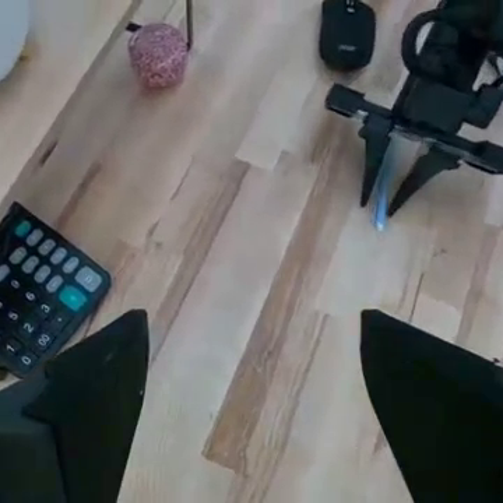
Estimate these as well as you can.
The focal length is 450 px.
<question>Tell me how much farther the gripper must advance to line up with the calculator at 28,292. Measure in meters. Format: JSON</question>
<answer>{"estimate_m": 0.277}</answer>
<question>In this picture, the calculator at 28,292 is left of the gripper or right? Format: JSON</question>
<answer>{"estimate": "left"}</answer>
